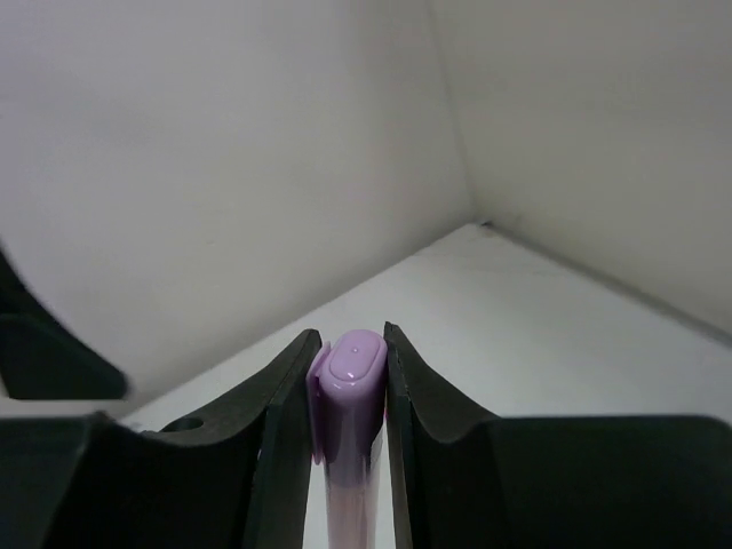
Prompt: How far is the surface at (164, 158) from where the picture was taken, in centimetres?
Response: 61.2 centimetres.

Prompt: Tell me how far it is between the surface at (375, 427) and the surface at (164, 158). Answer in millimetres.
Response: 600 millimetres.

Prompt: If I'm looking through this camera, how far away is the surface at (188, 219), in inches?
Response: 25.8 inches.

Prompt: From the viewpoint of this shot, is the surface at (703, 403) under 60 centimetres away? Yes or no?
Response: Yes.

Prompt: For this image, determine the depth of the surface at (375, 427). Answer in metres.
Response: 0.123 metres.

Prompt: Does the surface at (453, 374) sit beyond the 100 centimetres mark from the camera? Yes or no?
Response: No.

